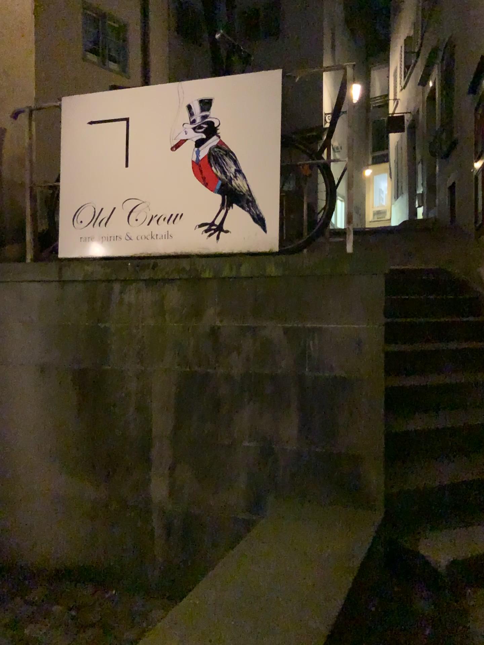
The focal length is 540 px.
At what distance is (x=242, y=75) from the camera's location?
274 cm

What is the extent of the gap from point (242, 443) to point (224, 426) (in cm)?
12

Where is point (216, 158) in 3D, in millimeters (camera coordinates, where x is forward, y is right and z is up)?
(2729, -123, 798)

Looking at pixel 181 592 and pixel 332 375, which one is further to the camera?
pixel 181 592

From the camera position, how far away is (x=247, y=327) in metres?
2.62

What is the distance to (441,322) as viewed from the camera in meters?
4.33

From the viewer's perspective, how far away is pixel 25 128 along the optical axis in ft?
10.5

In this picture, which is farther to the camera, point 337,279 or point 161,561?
point 161,561

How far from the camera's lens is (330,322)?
250 cm

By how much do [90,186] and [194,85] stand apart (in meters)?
0.77

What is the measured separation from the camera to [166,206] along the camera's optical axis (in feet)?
9.18

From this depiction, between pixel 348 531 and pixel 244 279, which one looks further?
pixel 244 279

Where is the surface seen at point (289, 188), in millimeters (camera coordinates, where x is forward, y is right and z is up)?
(2787, 254, 658)

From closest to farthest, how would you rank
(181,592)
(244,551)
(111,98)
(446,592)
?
(244,551)
(446,592)
(181,592)
(111,98)

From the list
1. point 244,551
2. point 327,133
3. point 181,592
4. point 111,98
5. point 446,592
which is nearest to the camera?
point 244,551

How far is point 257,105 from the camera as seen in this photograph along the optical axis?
269 centimetres

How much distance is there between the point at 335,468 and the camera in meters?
2.51

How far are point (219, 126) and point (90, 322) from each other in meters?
1.23

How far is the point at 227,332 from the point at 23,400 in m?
1.27

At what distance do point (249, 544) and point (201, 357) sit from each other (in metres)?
0.93

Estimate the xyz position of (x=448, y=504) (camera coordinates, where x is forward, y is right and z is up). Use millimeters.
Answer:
(2639, 1023, -928)

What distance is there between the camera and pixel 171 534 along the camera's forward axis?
2.78 m

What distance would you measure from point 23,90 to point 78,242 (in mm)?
1064
